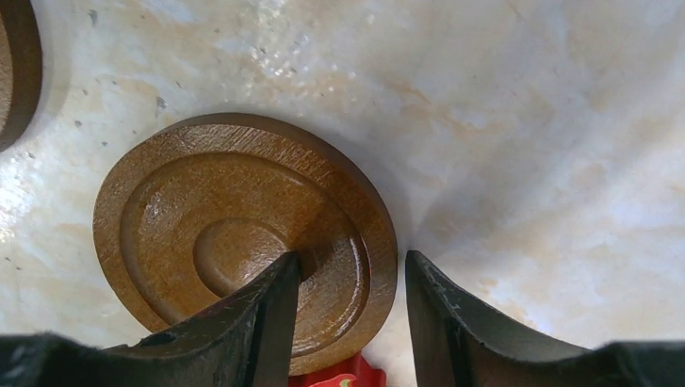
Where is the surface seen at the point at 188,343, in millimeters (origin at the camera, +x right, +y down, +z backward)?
(-27, 26, -71)

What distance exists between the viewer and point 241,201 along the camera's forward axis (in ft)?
0.456

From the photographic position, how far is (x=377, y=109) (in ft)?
0.415

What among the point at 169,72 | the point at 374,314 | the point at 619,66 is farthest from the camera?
the point at 374,314

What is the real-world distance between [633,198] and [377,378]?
0.122 metres

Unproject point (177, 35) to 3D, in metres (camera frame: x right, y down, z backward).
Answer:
(-0.049, -0.047, -0.125)

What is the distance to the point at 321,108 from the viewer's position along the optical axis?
129mm

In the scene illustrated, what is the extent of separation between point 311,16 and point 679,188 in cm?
12.6

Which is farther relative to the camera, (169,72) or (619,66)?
(169,72)

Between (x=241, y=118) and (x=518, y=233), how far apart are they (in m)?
0.101

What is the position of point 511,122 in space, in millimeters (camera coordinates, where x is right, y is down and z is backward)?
(52, -22, -122)

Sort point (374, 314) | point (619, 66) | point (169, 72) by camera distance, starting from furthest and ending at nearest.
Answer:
point (374, 314) > point (169, 72) > point (619, 66)

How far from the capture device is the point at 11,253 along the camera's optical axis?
0.578 ft

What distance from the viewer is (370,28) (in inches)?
4.58

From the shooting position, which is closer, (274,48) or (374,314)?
(274,48)

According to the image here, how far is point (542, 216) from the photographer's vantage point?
0.134 meters

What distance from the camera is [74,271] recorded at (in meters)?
0.176

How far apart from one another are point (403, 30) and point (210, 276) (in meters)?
0.110

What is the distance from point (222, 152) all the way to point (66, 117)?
5.9cm

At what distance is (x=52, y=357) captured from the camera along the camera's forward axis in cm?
3.4

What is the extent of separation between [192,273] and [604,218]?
14.8 cm

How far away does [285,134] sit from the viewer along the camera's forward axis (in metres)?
0.128

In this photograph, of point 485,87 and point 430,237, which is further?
point 430,237
